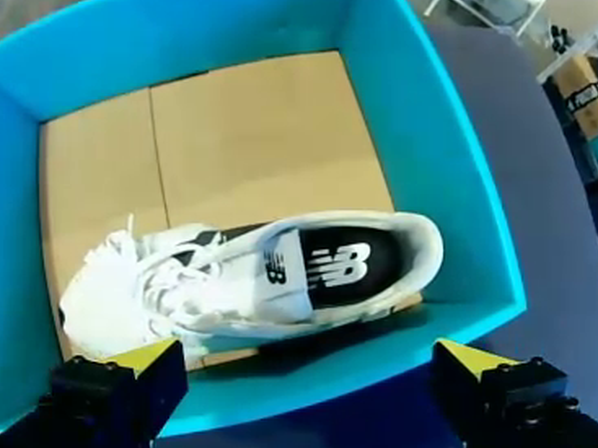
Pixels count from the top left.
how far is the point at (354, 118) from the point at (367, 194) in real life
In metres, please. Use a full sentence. distance from the point at (367, 194) to the point at (354, 118) is roughly 0.082 metres
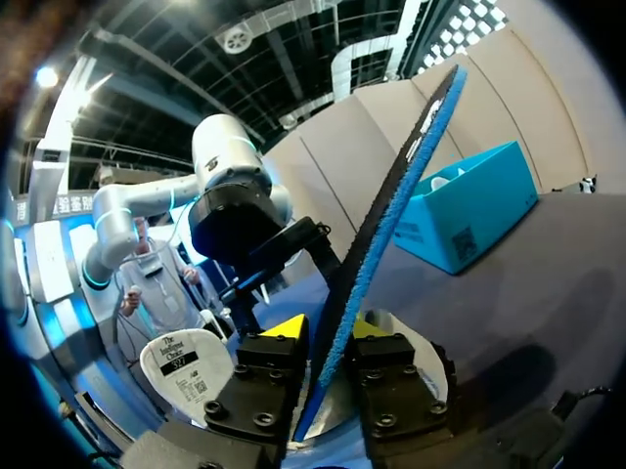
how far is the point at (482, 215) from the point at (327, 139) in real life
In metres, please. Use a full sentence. distance from the point at (327, 139) to the point at (482, 215) is roughly 1.733 metres
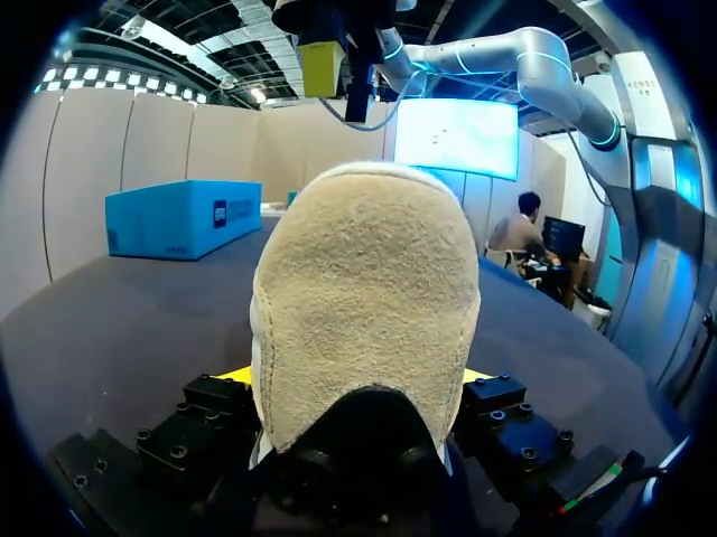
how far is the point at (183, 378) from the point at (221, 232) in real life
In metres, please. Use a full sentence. distance from the point at (221, 232) to the point at (183, 378) is roughly 0.388 metres
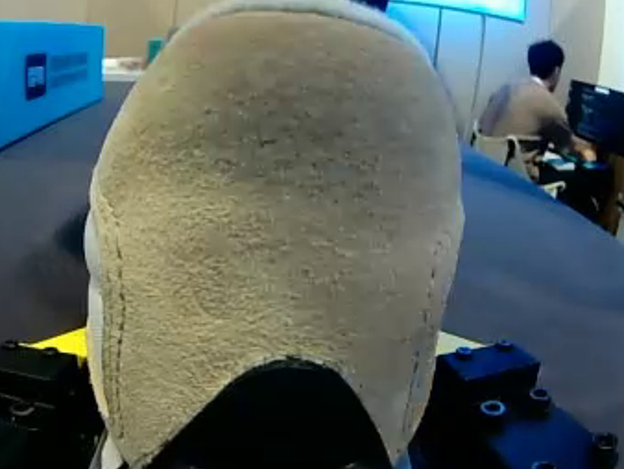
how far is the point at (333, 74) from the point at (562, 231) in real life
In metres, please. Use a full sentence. distance from the point at (562, 231) to the point at (333, 74) is roughly 0.364 metres
